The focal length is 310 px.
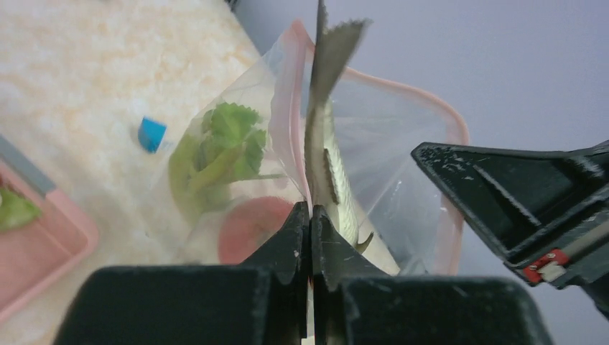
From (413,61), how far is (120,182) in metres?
0.497

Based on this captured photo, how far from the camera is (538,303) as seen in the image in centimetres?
56.7

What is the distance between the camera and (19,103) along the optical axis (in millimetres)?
366

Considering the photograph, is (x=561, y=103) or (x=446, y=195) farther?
(x=561, y=103)

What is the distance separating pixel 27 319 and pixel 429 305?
40.7cm

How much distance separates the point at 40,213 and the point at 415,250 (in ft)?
2.091

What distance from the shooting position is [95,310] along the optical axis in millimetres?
31

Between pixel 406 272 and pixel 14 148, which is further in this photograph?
pixel 406 272

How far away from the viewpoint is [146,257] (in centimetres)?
37.7

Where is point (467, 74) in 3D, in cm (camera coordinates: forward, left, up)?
(50.0, -25.7, 15.9)

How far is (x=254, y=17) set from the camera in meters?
0.720

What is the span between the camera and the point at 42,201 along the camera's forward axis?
0.934ft

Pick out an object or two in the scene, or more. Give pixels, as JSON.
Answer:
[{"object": "pinkish zipper", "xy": [286, 136]}, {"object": "red tomato", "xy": [251, 226]}]

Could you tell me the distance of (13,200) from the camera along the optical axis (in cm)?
29.6

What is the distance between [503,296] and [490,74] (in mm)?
547

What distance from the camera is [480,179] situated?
0.595 feet

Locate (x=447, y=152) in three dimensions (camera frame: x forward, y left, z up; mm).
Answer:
(190, -85, 13)

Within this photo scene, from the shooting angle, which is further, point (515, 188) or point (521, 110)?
point (521, 110)
